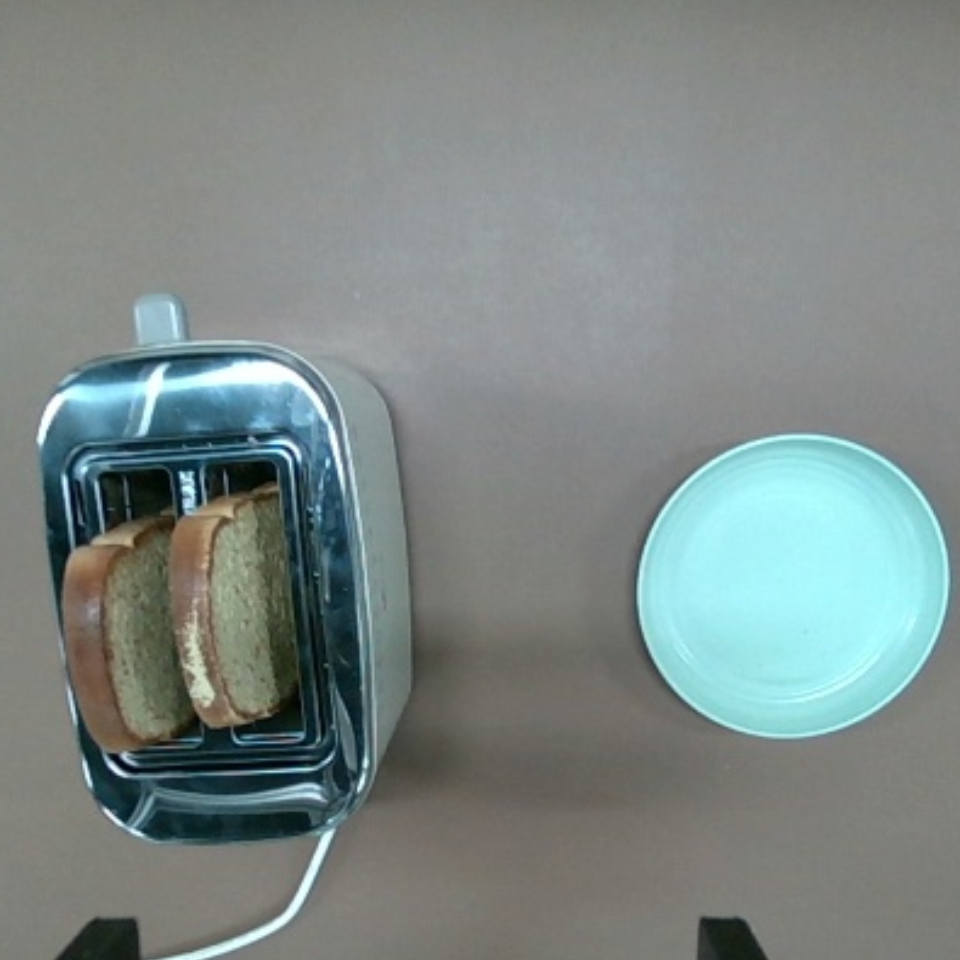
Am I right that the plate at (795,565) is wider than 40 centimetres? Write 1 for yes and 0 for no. 0
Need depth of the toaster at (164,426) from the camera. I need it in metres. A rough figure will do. 0.44 metres.
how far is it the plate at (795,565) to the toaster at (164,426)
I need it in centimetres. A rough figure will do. Approximately 40 centimetres.
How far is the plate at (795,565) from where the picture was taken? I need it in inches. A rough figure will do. Somewhere near 24 inches.
